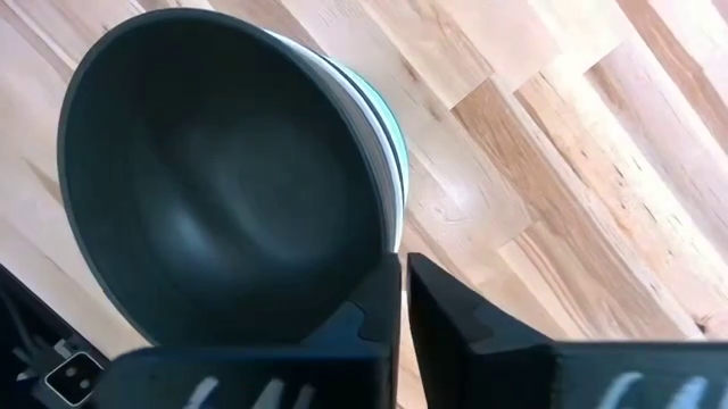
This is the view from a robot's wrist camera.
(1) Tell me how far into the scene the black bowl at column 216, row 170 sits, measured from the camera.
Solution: about 19.0 centimetres
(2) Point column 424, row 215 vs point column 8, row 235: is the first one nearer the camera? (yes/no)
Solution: yes
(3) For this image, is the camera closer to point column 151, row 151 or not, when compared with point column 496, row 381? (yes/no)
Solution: no
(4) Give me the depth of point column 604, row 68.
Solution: about 27.7 centimetres
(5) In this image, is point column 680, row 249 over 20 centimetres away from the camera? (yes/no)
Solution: yes
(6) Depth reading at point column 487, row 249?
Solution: about 32.9 centimetres
